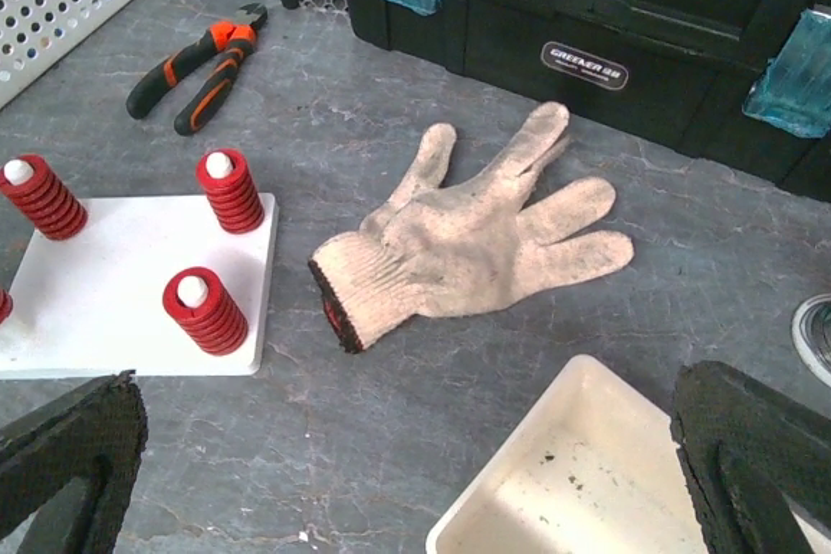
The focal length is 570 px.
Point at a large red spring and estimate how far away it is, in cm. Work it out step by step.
Pixel: (35, 187)
Edges: (10, 163), (78, 231)
Size in pixels = √((78 - 10)² + (231 - 163)²) = 96 px
Physical size ≈ 6.1 cm
Depth = focal length × physical size / size in pixels = 570 × 6.1 / 96 = 36.2 cm
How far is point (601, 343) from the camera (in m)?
0.332
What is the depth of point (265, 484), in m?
0.298
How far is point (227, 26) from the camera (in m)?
0.489
